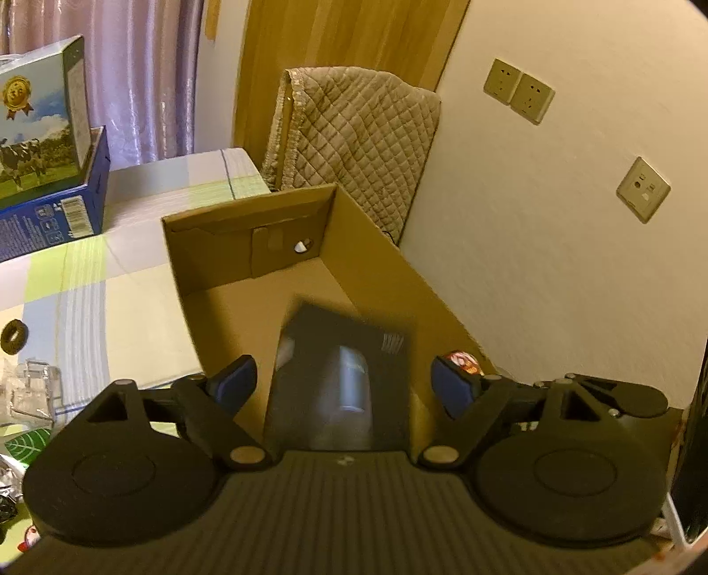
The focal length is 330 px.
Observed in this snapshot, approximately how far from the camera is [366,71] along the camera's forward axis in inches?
23.34

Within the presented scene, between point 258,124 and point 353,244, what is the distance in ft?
1.31

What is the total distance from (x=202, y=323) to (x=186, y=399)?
309mm

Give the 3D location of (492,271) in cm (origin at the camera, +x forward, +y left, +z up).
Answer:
(74.3, -35.7, 2.2)

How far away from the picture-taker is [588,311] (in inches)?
21.13

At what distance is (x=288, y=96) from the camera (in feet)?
1.85

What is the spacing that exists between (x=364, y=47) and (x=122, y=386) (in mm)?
725

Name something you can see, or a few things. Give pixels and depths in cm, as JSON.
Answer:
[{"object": "black product box", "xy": [336, 398], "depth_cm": 12.7}, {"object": "open cardboard box", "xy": [248, 239], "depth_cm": 37.4}]

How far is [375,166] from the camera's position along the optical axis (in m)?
0.77

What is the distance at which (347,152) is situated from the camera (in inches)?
27.27

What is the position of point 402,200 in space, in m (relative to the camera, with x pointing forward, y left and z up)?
(0.890, -0.161, 0.221)

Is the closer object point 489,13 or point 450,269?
point 489,13

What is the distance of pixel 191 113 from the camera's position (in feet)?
3.88

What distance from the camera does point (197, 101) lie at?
109.4cm

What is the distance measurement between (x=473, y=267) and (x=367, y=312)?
1.591ft

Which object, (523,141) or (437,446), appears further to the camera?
(523,141)

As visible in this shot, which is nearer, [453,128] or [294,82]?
[294,82]

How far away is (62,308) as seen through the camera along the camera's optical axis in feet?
1.04
